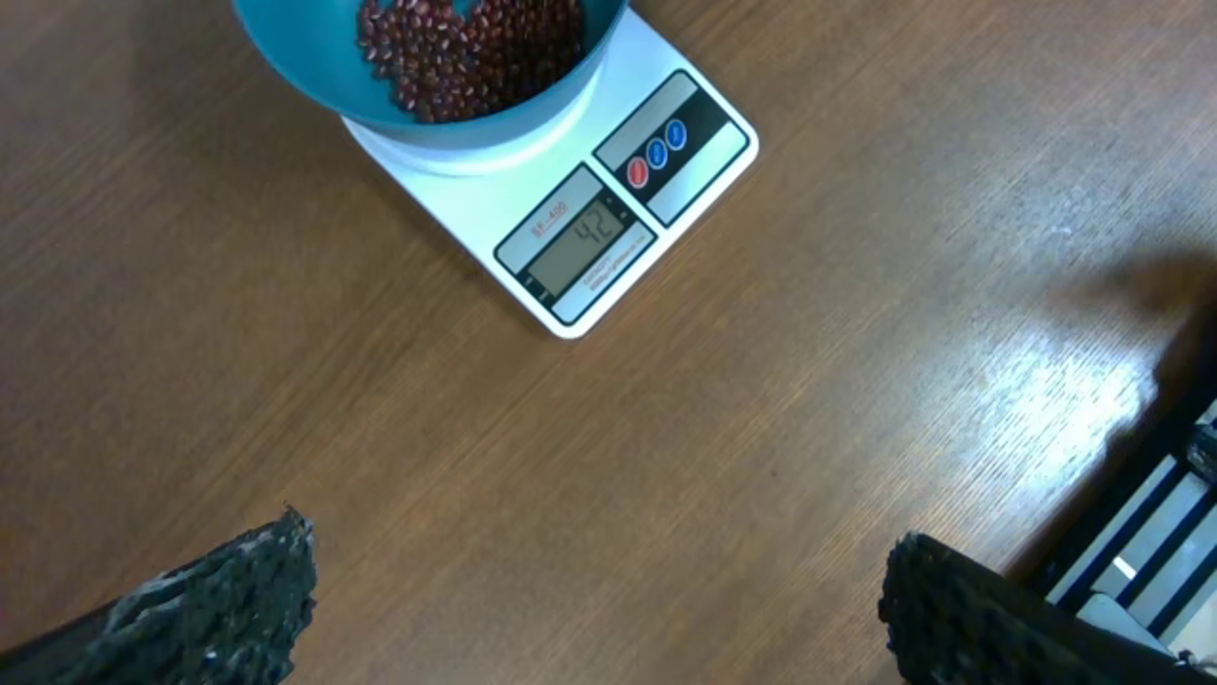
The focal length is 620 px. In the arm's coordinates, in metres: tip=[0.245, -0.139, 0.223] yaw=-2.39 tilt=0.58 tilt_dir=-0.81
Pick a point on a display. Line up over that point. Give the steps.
Display: at (598, 227)
Spot straight below the gripper: (609, 462)
Gap right in the image ≈ -0.008 m
Gap up in the image ≈ 0.121 m
Image right, in the arm's axes = (cos(yaw), sin(yaw)) = (cos(-2.39), sin(-2.39)) = (-0.731, -0.683)
Image up, in the arm's axes = (-sin(yaw), cos(yaw)) = (0.683, -0.731)
Move = gap right × image right + gap up × image up = -0.008 × (-0.731, -0.683) + 0.121 × (0.683, -0.731) = (0.088, -0.083) m
Target = tip + move = (0.245, -0.139) + (0.088, -0.083) = (0.333, -0.222) m
Length of the move = √(0.088² + (-0.083)²) = 0.121 m
Already lined up (within 0.02 m)? 0.121 ≥ 0.02, so no
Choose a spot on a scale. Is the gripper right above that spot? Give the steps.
Scale: at (567, 202)
Spot straight below the gripper: (609, 462)
Gap right in the image ≈ -0.024 m
Gap up in the image ≈ 0.133 m
Image right, in the arm's axes = (cos(yaw), sin(yaw)) = (cos(-2.39), sin(-2.39)) = (-0.731, -0.683)
Image up, in the arm's axes = (-sin(yaw), cos(yaw)) = (0.683, -0.731)
Move = gap right × image right + gap up × image up = -0.024 × (-0.731, -0.683) + 0.133 × (0.683, -0.731) = (0.108, -0.081) m
Target = tip + move = (0.245, -0.139) + (0.108, -0.081) = (0.353, -0.220) m
Length of the move = √(0.108² + (-0.081)²) = 0.135 m
Lined up (within 0.02 m)? 0.135 ≥ 0.02, so no
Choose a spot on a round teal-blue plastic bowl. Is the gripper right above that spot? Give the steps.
Round teal-blue plastic bowl: at (301, 29)
Spot straight below the gripper: (609, 462)
Gap right in the image ≈ -0.141 m
Gap up in the image ≈ 0.195 m
Image right, in the arm's axes = (cos(yaw), sin(yaw)) = (cos(-2.39), sin(-2.39)) = (-0.731, -0.683)
Image up, in the arm's axes = (-sin(yaw), cos(yaw)) = (0.683, -0.731)
Move = gap right × image right + gap up × image up = -0.141 × (-0.731, -0.683) + 0.195 × (0.683, -0.731) = (0.236, -0.046) m
Target = tip + move = (0.245, -0.139) + (0.236, -0.046) = (0.481, -0.185) m
Length of the move = √(0.236² + (-0.046)²) = 0.240 m
Lined up (within 0.02 m)? 0.240 ≥ 0.02, so no
